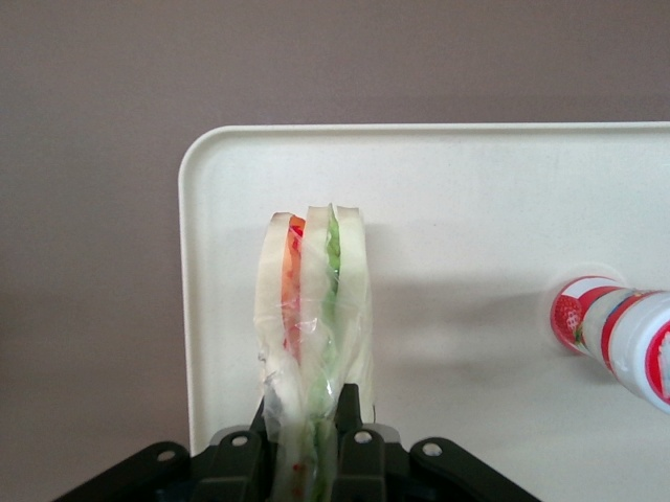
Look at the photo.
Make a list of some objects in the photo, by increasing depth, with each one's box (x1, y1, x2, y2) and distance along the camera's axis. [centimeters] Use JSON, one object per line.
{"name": "white red bottle", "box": [551, 276, 670, 413], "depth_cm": 18.4}
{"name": "white tray", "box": [179, 123, 670, 502], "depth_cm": 25.3}

